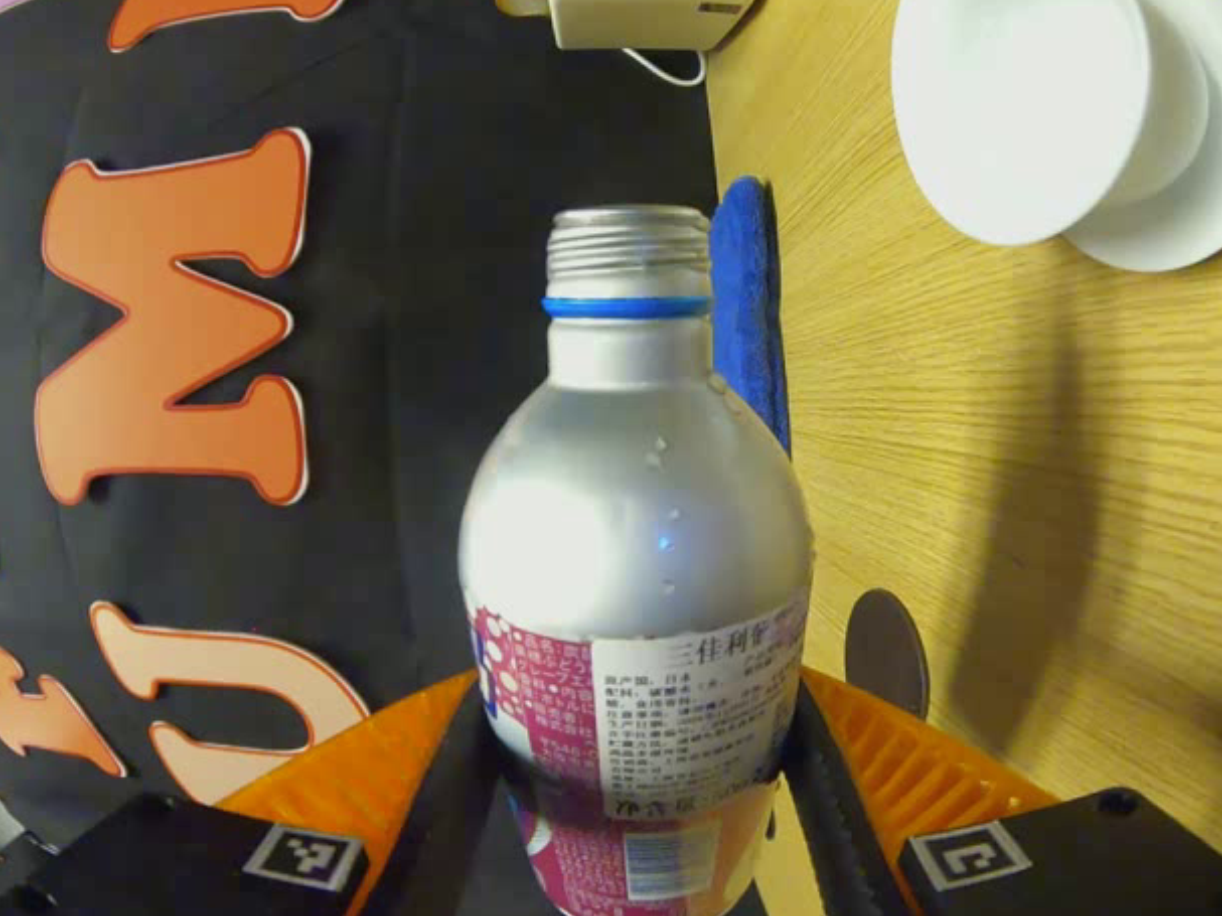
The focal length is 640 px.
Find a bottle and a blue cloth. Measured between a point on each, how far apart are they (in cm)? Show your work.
Bottle: at (631, 546), depth: about 8.7 cm
Blue cloth: at (747, 224), depth: about 43.9 cm
Offset across the image: about 19.9 cm
Depth offset = 43.9 - 8.7 = 35.2 cm
Straight-line distance = sqrt(offset across the image^2 + depth offset^2) = sqrt(19.9^2 + 35.2^2) = 40.4 cm
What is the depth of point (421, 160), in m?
0.51
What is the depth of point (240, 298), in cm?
47.8
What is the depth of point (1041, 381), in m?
0.17
